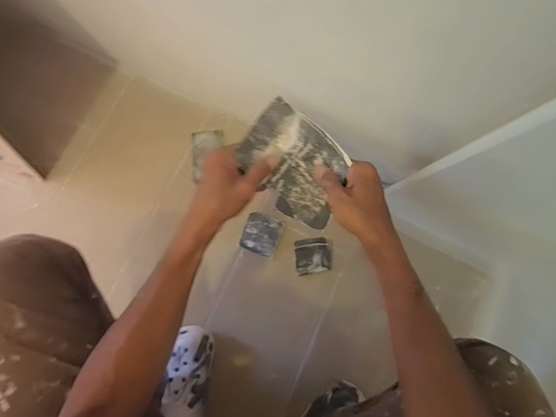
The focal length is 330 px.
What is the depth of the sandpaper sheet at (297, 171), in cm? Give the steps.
Endpoints: (239, 142), (330, 214)
Physical span ≈ 15.4 cm
Apparent span = √((330 - 239)² + (214 - 142)²) = 116 px
Distance from the camera = focal length × physical span / apparent span = 330 × 15.4 / 116 = 43.8 cm
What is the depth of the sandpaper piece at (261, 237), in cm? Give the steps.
Endpoints: (268, 216), (253, 253)
Physical span ≈ 8.2 cm
Apparent span = √((268 - 253)² + (253 - 216)²) = 40 px
Distance from the camera = focal length × physical span / apparent span = 330 × 8.2 / 40 = 67.6 cm
